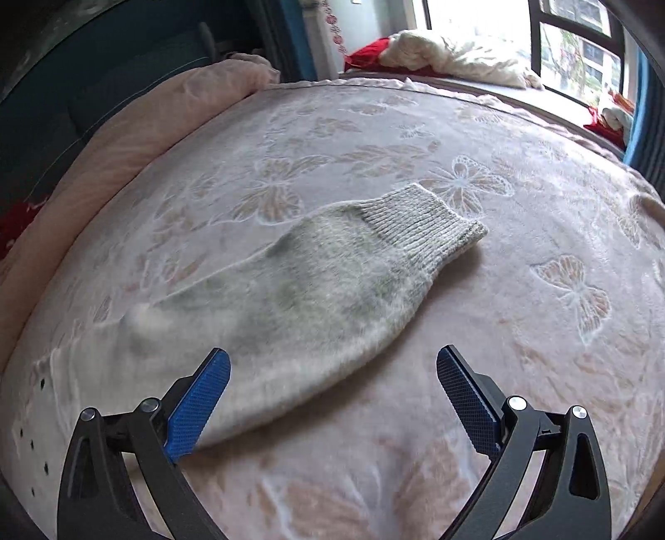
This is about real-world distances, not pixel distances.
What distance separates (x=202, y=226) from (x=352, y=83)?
59.8 centimetres

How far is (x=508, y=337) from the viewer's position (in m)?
0.13

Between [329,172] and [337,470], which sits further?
[329,172]

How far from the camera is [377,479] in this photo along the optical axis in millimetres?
101

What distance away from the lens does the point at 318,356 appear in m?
0.15

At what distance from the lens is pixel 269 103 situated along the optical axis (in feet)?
2.09

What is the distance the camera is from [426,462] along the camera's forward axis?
0.331 ft

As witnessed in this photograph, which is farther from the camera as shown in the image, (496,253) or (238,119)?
(238,119)

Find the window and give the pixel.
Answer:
(577,45)

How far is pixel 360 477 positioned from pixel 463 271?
0.482ft

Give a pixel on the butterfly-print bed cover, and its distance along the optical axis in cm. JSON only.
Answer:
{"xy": [519, 290], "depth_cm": 14.5}

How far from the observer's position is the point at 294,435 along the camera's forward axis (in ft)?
0.41

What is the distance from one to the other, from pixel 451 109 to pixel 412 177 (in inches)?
10.27

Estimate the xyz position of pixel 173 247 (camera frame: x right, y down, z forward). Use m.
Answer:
(-0.200, -0.039, 0.271)

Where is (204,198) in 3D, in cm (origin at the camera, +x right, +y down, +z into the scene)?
(-19.0, -11.8, 32.8)

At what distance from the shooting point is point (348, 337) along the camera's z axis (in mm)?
147

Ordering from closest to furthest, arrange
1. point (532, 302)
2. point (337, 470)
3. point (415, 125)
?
1. point (337, 470)
2. point (532, 302)
3. point (415, 125)

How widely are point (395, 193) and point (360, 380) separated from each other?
16.4cm

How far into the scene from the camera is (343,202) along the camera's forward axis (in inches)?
8.55
